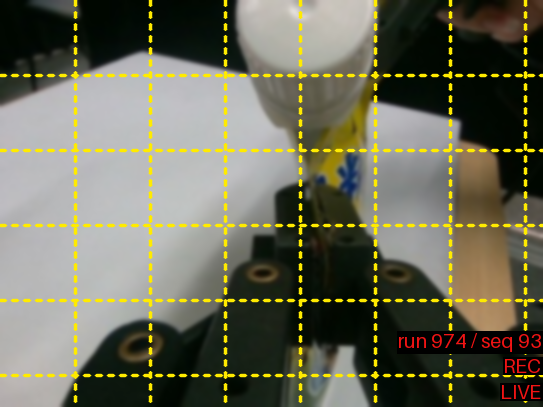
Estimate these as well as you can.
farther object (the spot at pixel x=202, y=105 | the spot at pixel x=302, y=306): The spot at pixel x=202, y=105.
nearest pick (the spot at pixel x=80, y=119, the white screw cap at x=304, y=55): The white screw cap at x=304, y=55.
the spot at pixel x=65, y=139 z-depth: 15 inches.
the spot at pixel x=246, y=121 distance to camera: 17 inches.
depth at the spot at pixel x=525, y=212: 55 inches.
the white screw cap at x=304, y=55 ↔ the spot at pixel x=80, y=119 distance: 16 inches.
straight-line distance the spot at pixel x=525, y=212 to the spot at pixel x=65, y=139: 62 inches.
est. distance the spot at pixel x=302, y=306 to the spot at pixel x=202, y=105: 16 inches.
